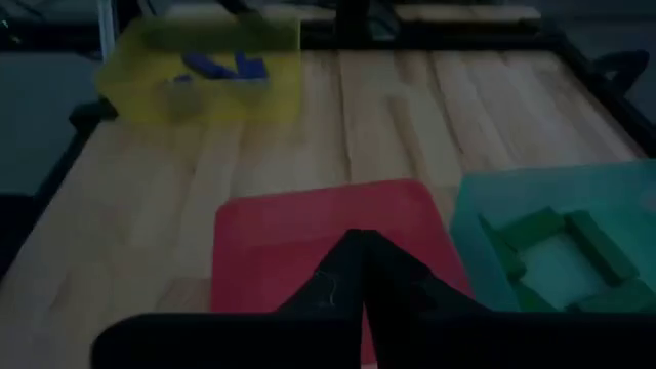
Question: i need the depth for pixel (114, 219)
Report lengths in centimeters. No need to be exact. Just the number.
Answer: 35

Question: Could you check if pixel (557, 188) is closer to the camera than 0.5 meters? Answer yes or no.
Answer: Yes.

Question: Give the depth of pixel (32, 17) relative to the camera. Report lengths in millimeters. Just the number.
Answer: 581

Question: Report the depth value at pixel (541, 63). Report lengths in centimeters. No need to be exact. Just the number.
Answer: 56

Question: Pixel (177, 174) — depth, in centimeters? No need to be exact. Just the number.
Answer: 39

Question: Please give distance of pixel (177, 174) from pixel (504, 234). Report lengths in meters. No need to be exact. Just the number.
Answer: 0.36

